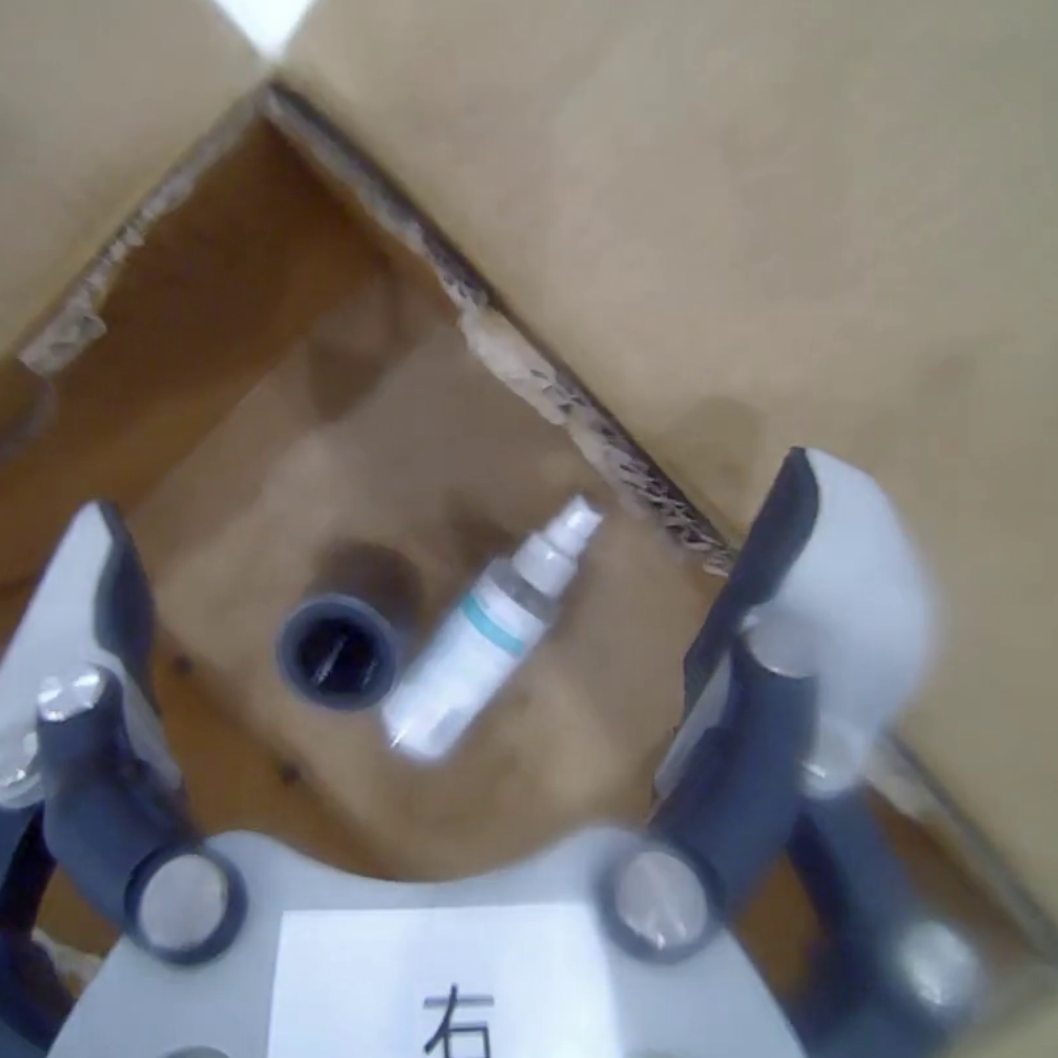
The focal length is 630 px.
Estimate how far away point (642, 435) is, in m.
0.132
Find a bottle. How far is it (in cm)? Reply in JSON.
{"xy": [511, 608], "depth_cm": 26.9}
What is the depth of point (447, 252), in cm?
13.7
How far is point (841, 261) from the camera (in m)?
0.108
